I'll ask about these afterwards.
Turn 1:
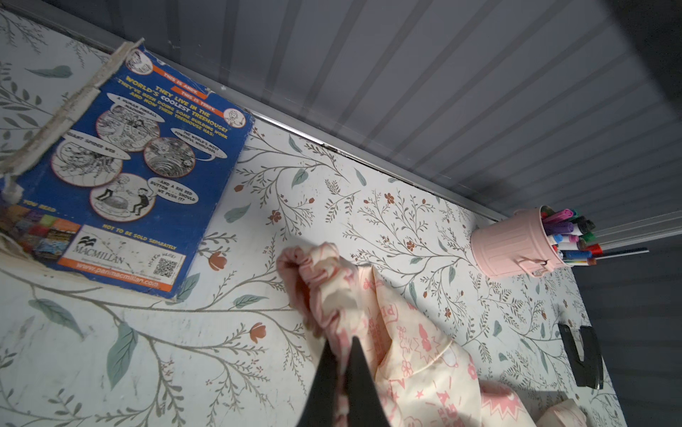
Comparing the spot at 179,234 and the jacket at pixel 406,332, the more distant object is the jacket at pixel 406,332.
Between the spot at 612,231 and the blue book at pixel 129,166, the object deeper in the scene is the spot at 612,231.
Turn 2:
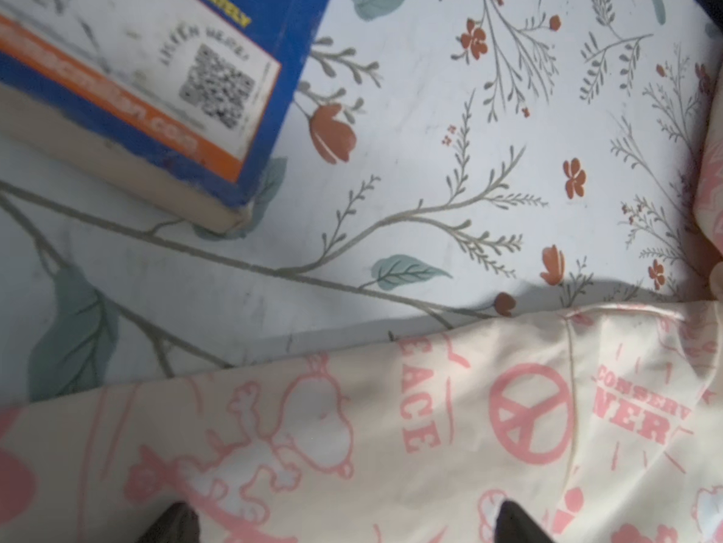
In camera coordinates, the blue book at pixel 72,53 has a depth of 2.7 inches.
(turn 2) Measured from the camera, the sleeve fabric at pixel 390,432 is 4.7 inches away.
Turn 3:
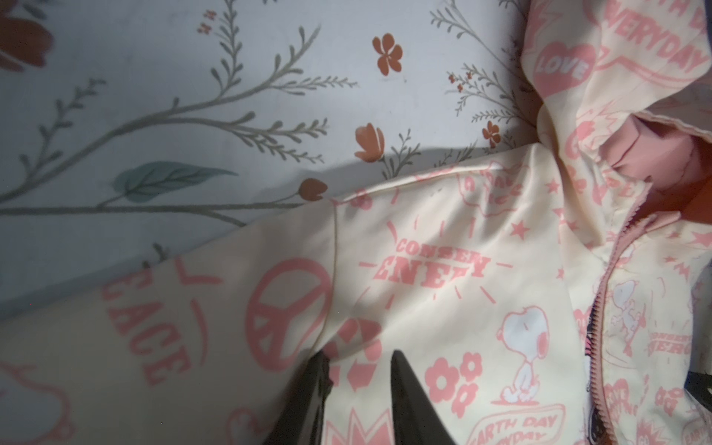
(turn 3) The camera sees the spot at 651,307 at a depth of 8.2 inches.
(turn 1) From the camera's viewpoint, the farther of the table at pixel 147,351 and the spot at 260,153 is the spot at 260,153.
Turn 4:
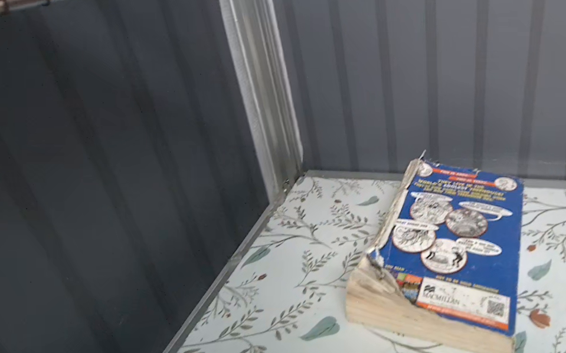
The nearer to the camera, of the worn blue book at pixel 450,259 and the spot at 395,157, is the worn blue book at pixel 450,259.
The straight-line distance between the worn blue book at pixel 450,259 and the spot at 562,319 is 3.8 inches.
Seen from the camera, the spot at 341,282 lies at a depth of 14.4 inches.
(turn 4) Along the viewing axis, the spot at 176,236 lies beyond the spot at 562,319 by 6.2 inches.
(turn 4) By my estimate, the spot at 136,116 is 15.0 inches from the camera.
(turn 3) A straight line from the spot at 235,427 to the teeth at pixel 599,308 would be 9.2 inches long.
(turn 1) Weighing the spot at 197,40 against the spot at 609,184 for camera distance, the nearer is the spot at 197,40.
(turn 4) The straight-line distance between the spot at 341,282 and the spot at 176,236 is 6.6 inches.
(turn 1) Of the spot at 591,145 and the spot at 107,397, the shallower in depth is the spot at 107,397.
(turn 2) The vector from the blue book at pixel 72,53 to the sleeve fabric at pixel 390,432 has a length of 4.3 inches.
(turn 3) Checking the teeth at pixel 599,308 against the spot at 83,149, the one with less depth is the spot at 83,149.
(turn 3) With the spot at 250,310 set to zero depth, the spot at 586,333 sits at 3.5 inches.
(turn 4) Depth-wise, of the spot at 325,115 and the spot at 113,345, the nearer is the spot at 113,345.
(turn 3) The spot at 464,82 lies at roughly 5.2 inches from the camera.
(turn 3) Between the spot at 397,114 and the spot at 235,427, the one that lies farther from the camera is the spot at 397,114.
